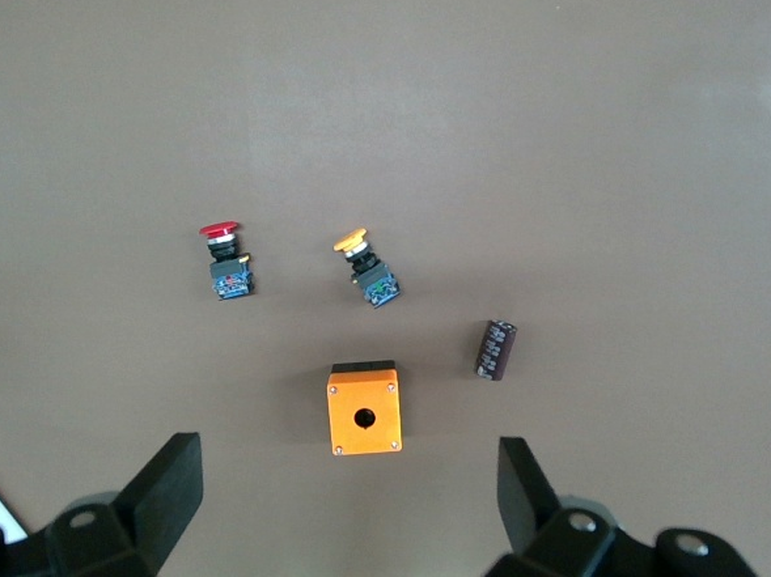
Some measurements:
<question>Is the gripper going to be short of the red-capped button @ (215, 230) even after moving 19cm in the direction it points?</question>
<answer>Yes</answer>
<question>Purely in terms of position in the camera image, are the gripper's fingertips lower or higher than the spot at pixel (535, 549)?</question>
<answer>Higher</answer>
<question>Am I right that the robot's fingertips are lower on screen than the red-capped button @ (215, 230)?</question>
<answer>Yes</answer>
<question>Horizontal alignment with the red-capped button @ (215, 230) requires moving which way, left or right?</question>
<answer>left</answer>
